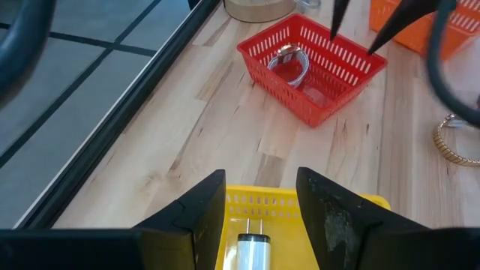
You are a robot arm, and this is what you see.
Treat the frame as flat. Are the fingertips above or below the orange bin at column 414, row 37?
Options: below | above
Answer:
below
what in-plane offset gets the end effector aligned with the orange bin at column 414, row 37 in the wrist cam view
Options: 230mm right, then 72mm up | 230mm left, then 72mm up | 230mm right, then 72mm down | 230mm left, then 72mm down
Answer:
230mm right, then 72mm up
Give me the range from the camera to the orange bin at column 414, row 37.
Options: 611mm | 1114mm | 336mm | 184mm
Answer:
336mm
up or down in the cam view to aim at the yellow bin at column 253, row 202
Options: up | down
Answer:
down
